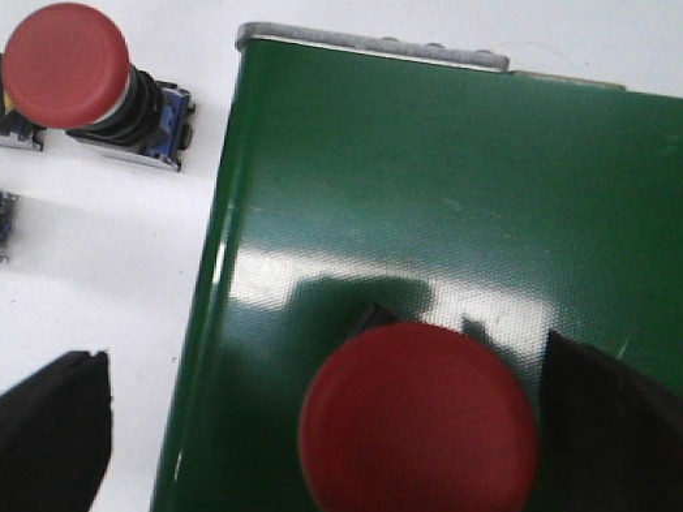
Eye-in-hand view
> Compared to 7.5 centimeters, is the red button at (67, 56) wider? Answer in JSON.
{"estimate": false}
> From the camera, how far is the red button at (67, 56)? Answer in centimeters. Roughly is fine. Answer in JSON.
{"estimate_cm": 19}
